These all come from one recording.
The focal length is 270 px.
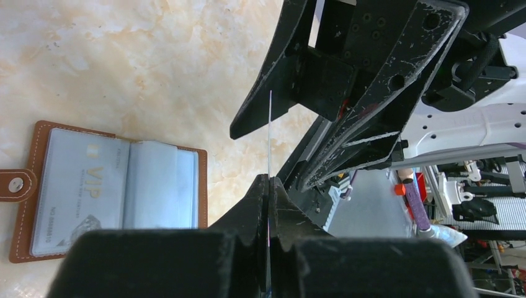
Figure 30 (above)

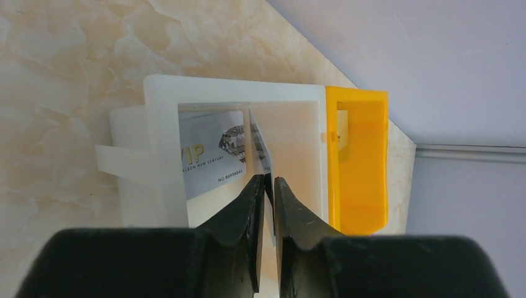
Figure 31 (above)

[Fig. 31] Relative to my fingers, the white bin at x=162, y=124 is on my left.
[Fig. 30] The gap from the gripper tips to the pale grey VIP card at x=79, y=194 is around 16.5 cm.
